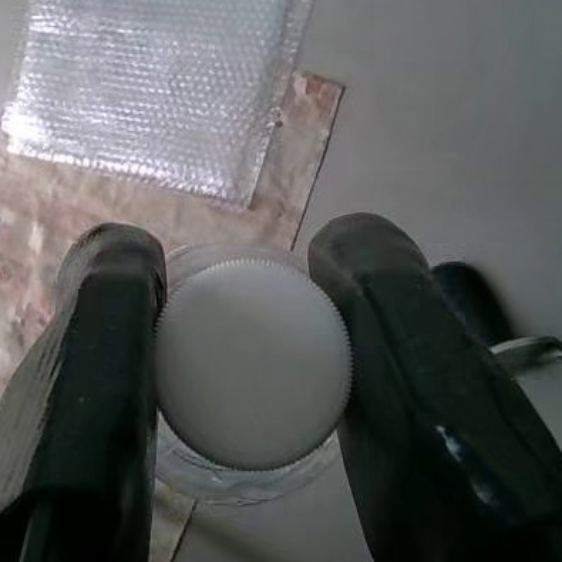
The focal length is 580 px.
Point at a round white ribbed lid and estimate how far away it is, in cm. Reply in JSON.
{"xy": [253, 347], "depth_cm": 7.6}
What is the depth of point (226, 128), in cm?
64.7
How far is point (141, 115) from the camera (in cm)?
67.6
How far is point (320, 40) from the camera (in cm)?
61.4
